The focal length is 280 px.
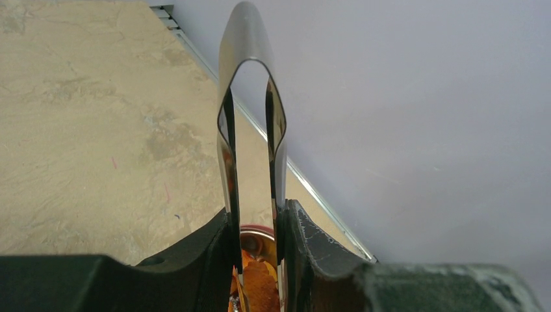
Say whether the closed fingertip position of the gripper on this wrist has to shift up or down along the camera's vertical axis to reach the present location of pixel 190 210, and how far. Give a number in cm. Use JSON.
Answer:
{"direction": "down", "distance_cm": 4.5}

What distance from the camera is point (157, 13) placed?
560 millimetres

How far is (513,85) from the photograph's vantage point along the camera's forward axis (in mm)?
328

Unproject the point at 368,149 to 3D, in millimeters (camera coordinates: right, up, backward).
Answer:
(149, 12, -468)

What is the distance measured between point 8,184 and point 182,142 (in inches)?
7.63

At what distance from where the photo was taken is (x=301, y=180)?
0.521 metres

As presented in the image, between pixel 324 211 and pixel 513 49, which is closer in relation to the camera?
pixel 513 49

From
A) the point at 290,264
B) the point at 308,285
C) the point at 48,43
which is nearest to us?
the point at 308,285

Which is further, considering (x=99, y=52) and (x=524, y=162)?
(x=99, y=52)

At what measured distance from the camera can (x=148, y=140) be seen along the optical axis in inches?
15.32

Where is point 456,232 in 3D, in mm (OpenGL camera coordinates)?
(279, -118, -437)

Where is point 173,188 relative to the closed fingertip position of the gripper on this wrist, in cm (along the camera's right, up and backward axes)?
(-13.2, -1.7, -22.2)

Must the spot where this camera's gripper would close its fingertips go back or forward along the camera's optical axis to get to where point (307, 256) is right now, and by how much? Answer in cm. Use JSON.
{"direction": "back", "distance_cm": 7.1}

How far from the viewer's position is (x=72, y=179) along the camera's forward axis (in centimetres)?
31.4

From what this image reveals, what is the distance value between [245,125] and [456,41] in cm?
33.5

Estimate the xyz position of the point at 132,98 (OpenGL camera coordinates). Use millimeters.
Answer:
(-217, 87, -412)

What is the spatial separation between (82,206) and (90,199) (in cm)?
1.0

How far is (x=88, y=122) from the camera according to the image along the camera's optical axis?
0.357 meters

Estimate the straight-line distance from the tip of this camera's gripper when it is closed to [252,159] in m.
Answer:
0.324

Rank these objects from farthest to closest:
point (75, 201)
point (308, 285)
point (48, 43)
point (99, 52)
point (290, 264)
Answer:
point (99, 52) → point (48, 43) → point (75, 201) → point (290, 264) → point (308, 285)

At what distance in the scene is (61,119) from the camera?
0.342 m

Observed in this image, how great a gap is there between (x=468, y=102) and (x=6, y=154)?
0.544 m

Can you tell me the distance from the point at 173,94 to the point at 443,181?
0.444 meters

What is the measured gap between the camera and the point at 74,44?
0.410 m

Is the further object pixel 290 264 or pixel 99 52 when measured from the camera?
pixel 99 52

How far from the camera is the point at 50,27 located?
40.4cm

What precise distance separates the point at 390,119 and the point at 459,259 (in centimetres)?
25.6
